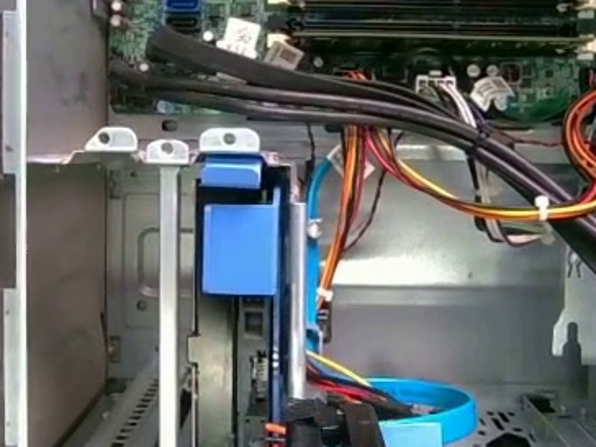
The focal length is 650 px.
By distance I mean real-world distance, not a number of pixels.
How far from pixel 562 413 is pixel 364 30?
222 millimetres

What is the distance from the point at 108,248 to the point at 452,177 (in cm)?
18.4

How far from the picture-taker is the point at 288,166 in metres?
0.195

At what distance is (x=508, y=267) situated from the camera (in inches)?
13.57

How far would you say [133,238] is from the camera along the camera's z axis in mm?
341

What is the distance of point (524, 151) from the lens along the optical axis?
32.8 cm

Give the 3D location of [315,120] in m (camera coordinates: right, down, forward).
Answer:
(0.007, -0.041, 0.253)

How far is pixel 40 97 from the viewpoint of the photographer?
0.779 ft

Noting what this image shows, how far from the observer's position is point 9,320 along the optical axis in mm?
179

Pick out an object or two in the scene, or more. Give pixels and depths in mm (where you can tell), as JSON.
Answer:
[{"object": "disk", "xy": [244, 248], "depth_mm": 187}, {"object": "blue data cable", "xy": [424, 416]}]

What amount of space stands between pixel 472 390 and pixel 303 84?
19.6cm

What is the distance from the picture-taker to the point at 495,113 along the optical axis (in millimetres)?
317

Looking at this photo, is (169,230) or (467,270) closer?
(169,230)

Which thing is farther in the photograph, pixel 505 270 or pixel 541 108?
pixel 505 270

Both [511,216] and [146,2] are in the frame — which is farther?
[146,2]

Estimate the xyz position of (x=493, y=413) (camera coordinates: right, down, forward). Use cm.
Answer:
(10.0, 9.7, 33.9)

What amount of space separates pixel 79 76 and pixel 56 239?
7.3 centimetres

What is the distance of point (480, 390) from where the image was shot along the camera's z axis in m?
0.351
